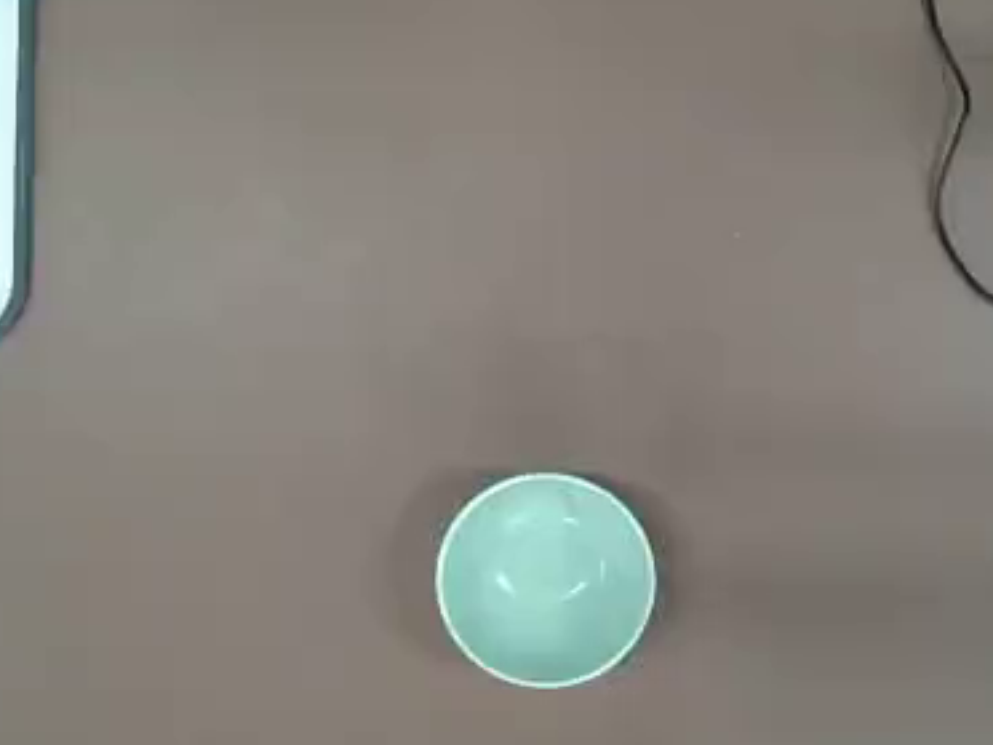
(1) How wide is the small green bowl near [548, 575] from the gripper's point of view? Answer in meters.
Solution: 0.128 m wide.
